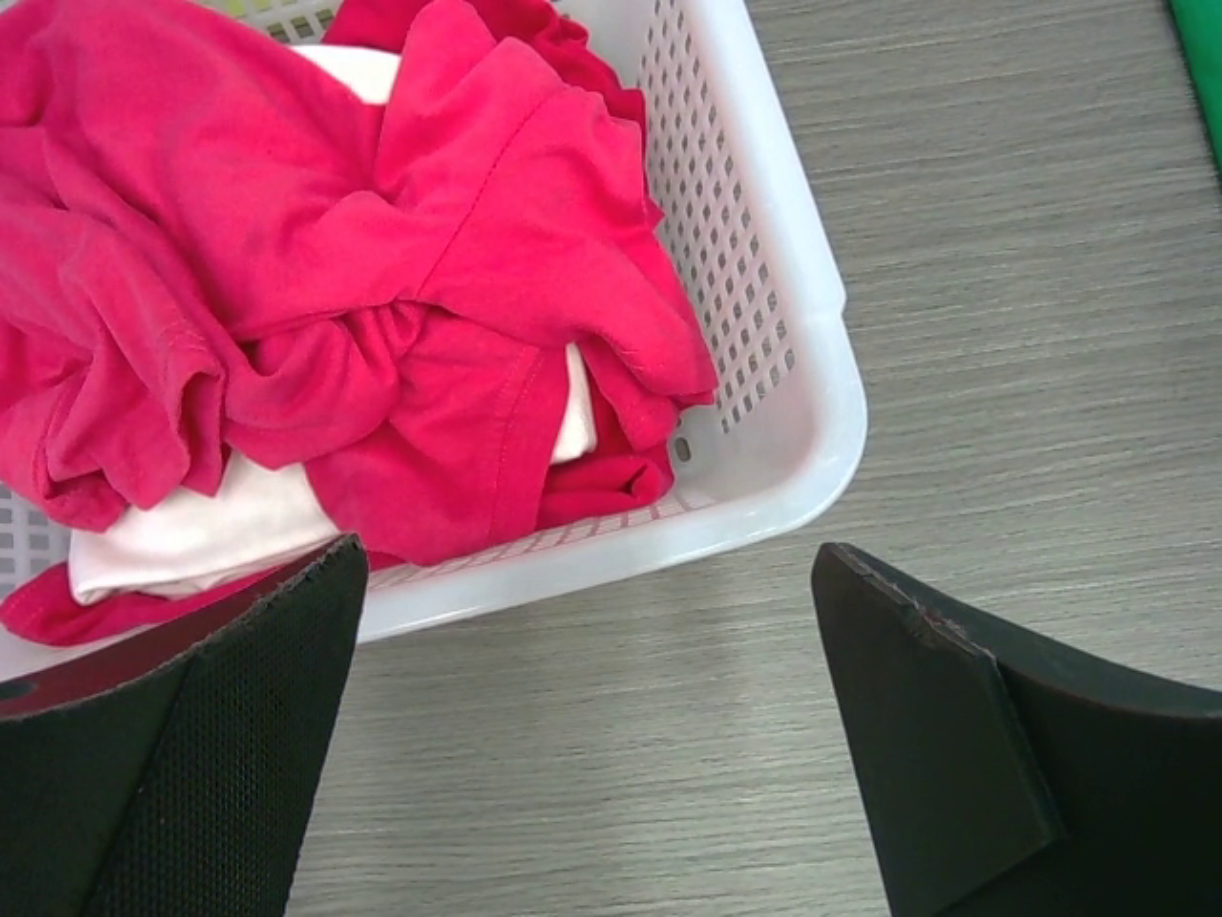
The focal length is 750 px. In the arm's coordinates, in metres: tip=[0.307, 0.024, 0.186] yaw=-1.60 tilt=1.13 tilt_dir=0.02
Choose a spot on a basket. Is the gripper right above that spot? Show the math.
Basket: pixel (770, 457)
Going straight down, the gripper lands at: (623, 584)
Error right in the image: about 0.047 m
Error up in the image: about 0.044 m
Image right, in the arm's axes = (cos(yaw), sin(yaw)) = (cos(-1.60), sin(-1.60)) = (-0.029, -1.000)
Image up, in the arm's axes = (-sin(yaw), cos(yaw)) = (1.000, -0.029)
Move = error right * image right + error up * image up = 0.047 * (-0.029, -1.000) + 0.044 * (1.000, -0.029) = (0.043, -0.048) m
Goal = tip + move = (0.307, 0.024) + (0.043, -0.048) = (0.350, -0.024) m
Distance to move = sqrt(0.043^2 + (-0.048)^2) = 0.064 m
Lined up (within 0.02 m)? 0.064 >= 0.02, so no
